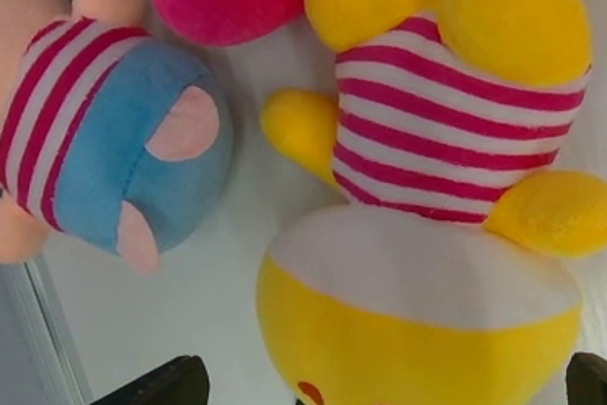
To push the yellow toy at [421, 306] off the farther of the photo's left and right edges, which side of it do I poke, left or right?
right
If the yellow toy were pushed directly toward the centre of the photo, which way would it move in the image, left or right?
left
